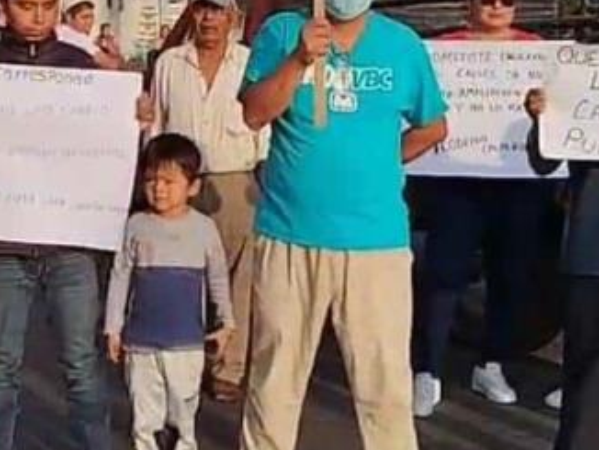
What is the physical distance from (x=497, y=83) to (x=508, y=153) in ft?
1.10

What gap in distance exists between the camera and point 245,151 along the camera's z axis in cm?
645

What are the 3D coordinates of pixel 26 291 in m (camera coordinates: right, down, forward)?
(-0.87, 0.21, 4.98)

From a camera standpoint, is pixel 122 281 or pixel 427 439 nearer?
pixel 122 281

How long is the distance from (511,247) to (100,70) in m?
2.53

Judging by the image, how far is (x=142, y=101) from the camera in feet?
16.4

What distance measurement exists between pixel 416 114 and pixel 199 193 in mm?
1697

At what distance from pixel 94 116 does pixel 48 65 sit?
22 centimetres

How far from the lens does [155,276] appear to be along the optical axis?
5069mm

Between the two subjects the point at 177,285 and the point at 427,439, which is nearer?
the point at 177,285

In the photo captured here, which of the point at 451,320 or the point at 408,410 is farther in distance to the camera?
the point at 451,320

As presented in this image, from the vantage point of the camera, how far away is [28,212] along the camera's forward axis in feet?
16.2

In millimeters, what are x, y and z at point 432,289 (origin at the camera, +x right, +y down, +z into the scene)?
(562, 270, 6743)

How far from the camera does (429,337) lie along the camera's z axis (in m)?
6.80

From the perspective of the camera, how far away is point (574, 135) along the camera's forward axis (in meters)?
5.08

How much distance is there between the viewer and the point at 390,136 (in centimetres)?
483

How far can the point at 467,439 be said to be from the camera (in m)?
6.32

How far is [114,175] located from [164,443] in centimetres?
98

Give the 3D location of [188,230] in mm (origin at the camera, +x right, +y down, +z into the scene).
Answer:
(-365, 19, 5149)

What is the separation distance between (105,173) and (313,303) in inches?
31.2

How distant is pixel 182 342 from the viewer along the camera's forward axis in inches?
201
